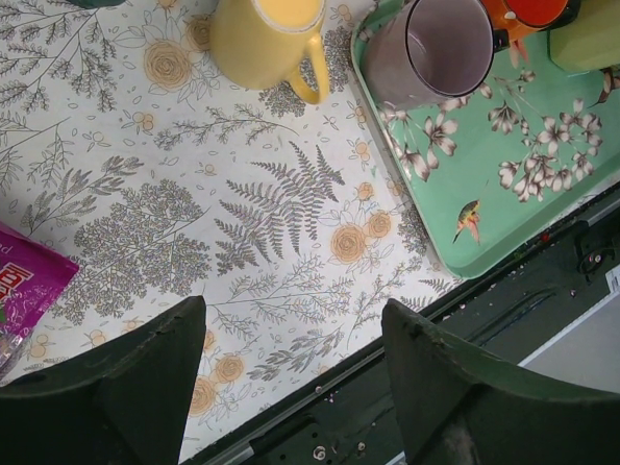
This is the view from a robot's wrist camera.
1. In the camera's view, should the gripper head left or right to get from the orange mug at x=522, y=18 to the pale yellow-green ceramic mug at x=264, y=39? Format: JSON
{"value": "left"}
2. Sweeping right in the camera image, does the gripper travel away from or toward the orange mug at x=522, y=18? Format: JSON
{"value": "toward"}
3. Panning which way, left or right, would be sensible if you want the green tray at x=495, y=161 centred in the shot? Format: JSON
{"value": "right"}
